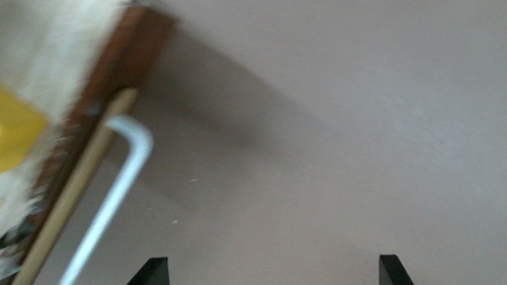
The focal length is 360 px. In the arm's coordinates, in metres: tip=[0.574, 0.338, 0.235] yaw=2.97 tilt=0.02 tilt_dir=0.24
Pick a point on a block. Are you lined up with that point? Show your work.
Block: pixel (16, 132)
Going straight down, the gripper lands at: (290, 159)
Offset right in the image ≈ -0.182 m
Offset up in the image ≈ 0.052 m
Image right, in the arm's axes = (cos(yaw), sin(yaw)) = (cos(2.97), sin(2.97)) = (-0.985, 0.171)
Image up, in the arm's axes = (-sin(yaw), cos(yaw)) = (-0.171, -0.985)
Move = offset right × image right + offset up × image up = -0.182 × (-0.985, 0.171) + 0.052 × (-0.171, -0.985) = (0.170, -0.082) m
Target = tip + move = (0.574, 0.338) + (0.170, -0.082) = (0.744, 0.256) m
Length of the move = √(0.170² + (-0.082)²) = 0.189 m
Lined up (within 0.02 m)? 0.189 ≥ 0.02, so no
